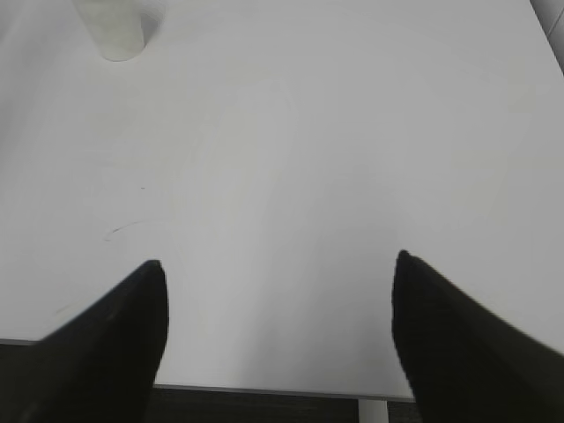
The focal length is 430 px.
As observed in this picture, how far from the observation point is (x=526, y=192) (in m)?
0.40

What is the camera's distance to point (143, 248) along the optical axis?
14.47 inches

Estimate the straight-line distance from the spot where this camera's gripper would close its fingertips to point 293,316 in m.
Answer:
0.23

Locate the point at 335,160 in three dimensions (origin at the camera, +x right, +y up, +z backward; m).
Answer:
(0.050, 0.034, -0.418)

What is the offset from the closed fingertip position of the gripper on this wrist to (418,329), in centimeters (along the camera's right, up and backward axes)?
(3.3, -0.6, 1.8)

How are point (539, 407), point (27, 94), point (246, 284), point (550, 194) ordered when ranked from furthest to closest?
point (27, 94), point (550, 194), point (246, 284), point (539, 407)

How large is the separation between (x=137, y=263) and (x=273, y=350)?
134mm

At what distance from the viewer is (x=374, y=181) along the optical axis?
1.327 ft

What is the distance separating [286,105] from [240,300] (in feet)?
0.72

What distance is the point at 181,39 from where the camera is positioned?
52.3 centimetres

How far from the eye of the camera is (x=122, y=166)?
417 mm

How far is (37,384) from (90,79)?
48.0cm

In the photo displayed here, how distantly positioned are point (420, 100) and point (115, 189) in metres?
0.32

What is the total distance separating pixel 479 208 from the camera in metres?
0.39

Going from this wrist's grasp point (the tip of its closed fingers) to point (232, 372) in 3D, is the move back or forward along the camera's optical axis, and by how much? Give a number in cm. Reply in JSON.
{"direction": "forward", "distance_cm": 19.3}

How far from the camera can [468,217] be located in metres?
0.38

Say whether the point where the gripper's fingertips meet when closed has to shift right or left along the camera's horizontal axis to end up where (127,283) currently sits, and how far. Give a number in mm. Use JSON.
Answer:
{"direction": "left", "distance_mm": 36}

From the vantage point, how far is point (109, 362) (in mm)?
84

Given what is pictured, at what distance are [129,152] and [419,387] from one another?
381mm

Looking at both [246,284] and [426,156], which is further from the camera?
[426,156]

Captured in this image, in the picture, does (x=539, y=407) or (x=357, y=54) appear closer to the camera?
(x=539, y=407)

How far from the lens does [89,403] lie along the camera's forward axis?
7.5cm

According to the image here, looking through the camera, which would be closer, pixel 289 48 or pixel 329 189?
pixel 329 189

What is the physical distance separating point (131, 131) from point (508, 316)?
0.38m

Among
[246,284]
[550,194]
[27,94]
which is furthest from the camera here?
[27,94]

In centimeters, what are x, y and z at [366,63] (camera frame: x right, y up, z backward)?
(9.4, 15.0, -49.6)

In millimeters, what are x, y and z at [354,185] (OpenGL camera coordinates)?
(66, 9, -402)
